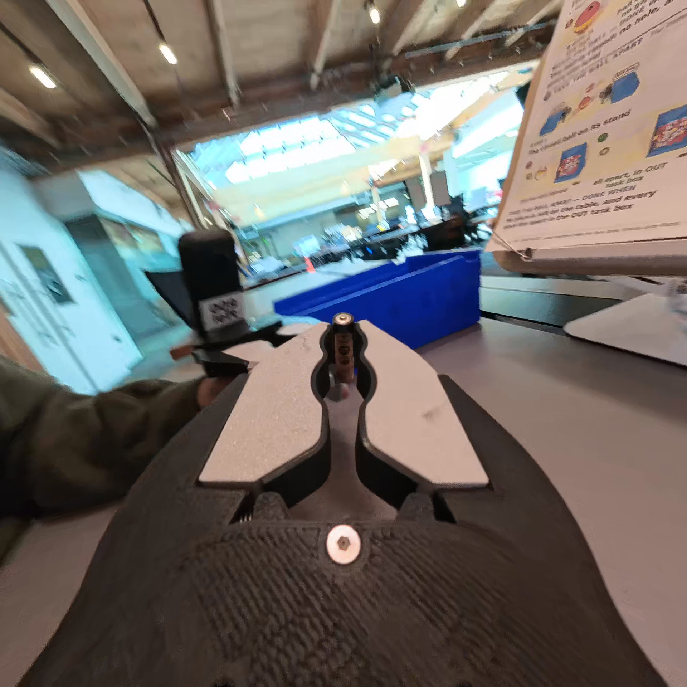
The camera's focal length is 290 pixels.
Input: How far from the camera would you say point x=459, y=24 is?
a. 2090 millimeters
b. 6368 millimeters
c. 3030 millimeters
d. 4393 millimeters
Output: d
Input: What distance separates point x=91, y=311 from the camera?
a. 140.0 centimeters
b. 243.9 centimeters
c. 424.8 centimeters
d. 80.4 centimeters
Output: c
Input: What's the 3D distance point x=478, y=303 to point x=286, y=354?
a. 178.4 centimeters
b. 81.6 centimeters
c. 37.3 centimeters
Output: c
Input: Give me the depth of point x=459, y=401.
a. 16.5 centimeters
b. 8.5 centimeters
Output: b
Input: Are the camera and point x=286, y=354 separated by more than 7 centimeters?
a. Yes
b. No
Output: a
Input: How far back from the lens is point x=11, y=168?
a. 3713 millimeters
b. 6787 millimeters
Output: a
